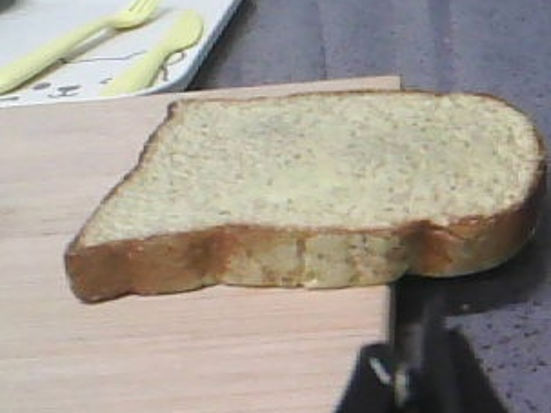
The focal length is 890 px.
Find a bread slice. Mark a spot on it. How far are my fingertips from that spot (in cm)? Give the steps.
Where the fingertips would meet: pixel (422, 408), depth ~ 11.7 cm
Bread slice: pixel (355, 188), depth ~ 27.9 cm
Forward = object depth - fingertip depth = 27.9 - 11.7 = 16.2 cm
Right of the fingertips ~ -1.7 cm
Down from the fingertips ~ -2.4 cm
Total distance = sqrt(forward**2 + right**2 + down**2) = sqrt(16.2**2 + (-1.7)**2 + (-2.4)**2) = 16.5 cm
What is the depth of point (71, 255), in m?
0.260
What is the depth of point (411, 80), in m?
0.462
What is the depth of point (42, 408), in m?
0.226
